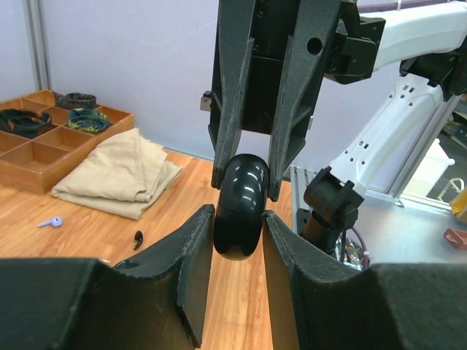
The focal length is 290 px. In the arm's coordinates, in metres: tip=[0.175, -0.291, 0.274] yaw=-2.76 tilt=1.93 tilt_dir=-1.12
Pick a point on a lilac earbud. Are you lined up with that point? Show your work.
Lilac earbud: pixel (55, 222)
Where the gripper would land if it went straight down: below the picture
Error right in the picture ≈ -0.251 m
Error up in the picture ≈ 0.228 m
Picture right, in the arm's axes = (cos(yaw), sin(yaw)) = (cos(-2.76), sin(-2.76)) = (-0.928, -0.372)
Picture up, in the arm's axes = (-sin(yaw), cos(yaw)) = (0.372, -0.928)
Move = error right · picture right + error up · picture up = -0.251 · (-0.928, -0.372) + 0.228 · (0.372, -0.928) = (0.318, -0.118) m
Goal = tip + move = (0.175, -0.291) + (0.318, -0.118) = (0.493, -0.409) m
Length of the move = √(0.318² + (-0.118)²) = 0.339 m
Lined up (within 0.02 m)? 0.339 ≥ 0.02, so no
